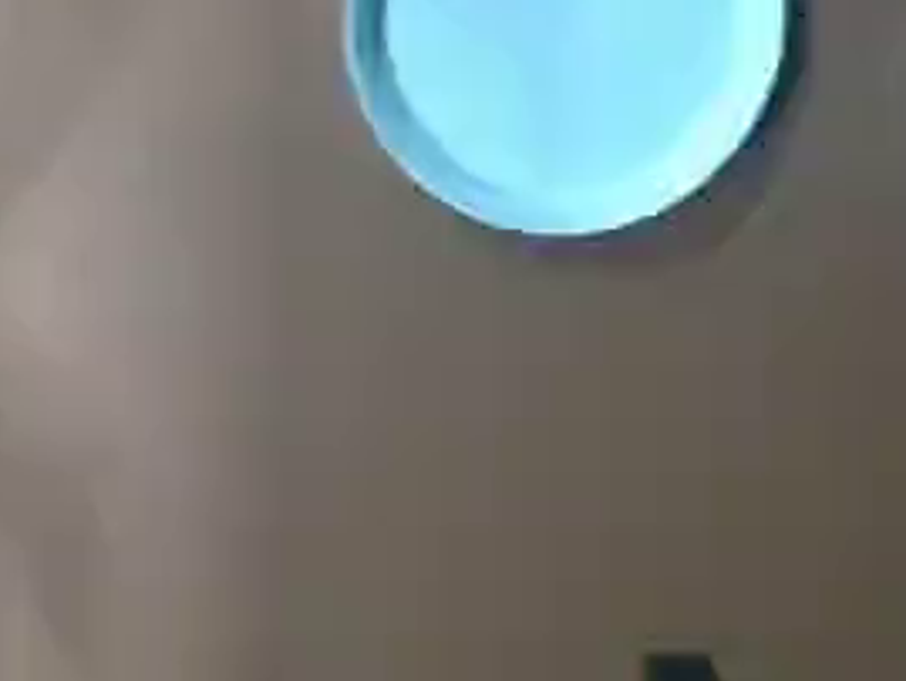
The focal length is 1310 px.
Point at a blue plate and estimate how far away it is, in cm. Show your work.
Position in the image: (570, 8)
Endpoints: (348, 15), (783, 15)
Size in the image = 783 - 348 = 435 px
Physical size ~ 18.5 cm
Distance = focal length * physical size / size in the image = 1310 * 18.5 / 435 = 55.7 cm
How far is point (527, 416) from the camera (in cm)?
60.0
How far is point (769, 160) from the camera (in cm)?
57.2
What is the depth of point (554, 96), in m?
0.57
